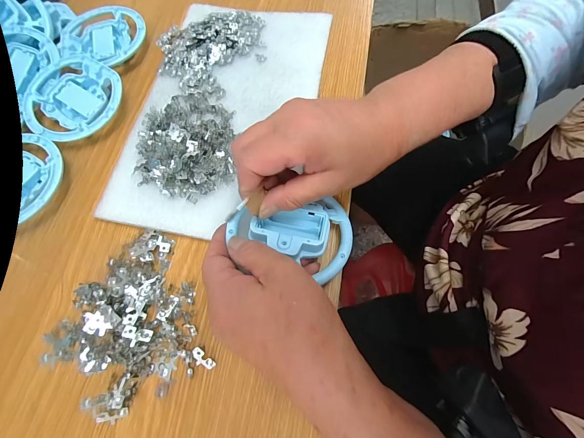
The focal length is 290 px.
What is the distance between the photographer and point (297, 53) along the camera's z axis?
345 millimetres

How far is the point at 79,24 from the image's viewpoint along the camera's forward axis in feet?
1.208

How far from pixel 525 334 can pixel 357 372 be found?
0.135 m

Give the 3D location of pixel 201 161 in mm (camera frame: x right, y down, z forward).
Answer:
(-85, -54, 273)

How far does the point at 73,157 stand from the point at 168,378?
0.824 feet

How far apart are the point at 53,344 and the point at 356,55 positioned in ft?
1.381

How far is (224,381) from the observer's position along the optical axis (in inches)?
8.86

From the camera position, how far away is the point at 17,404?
0.227 metres

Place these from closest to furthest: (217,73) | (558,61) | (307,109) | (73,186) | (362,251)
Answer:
(307,109)
(558,61)
(73,186)
(217,73)
(362,251)

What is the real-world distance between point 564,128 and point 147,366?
0.373m

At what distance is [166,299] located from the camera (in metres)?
0.248

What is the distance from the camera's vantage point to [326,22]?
0.361 metres

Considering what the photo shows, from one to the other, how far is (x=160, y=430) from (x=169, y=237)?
0.152 metres

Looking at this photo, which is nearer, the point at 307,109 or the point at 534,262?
the point at 307,109

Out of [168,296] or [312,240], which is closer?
[312,240]

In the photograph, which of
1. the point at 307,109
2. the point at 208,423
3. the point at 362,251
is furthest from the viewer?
the point at 362,251

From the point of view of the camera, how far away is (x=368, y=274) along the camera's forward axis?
0.670 metres

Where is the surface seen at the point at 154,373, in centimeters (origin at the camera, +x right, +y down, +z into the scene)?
(-10.8, 12.2, 22.8)

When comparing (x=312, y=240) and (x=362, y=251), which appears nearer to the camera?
(x=312, y=240)

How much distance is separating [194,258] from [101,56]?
285 millimetres

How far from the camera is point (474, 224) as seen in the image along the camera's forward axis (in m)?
0.307

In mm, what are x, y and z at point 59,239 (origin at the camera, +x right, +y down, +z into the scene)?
(-222, 20, 276)

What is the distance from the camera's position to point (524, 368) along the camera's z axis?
0.195m
